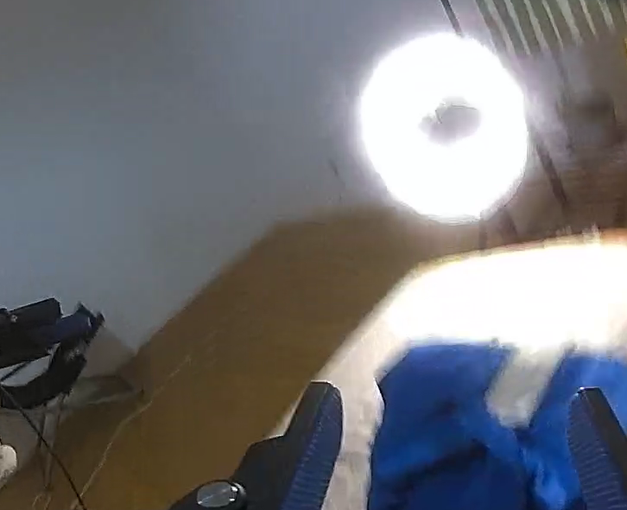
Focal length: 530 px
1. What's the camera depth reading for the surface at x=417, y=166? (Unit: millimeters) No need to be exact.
From where the picture was taken, the surface at x=417, y=166 is about 926 mm away.
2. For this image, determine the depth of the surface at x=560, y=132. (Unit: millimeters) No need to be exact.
The camera depth at the surface at x=560, y=132 is 1196 mm.
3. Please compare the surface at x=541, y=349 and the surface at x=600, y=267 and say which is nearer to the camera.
Of the surface at x=600, y=267 and the surface at x=541, y=349, the one nearer the lens is the surface at x=541, y=349.
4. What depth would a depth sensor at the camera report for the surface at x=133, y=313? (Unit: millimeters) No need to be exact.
The camera is separated from the surface at x=133, y=313 by 2528 mm.
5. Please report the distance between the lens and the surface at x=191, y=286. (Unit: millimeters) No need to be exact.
The camera depth at the surface at x=191, y=286 is 2716 mm.
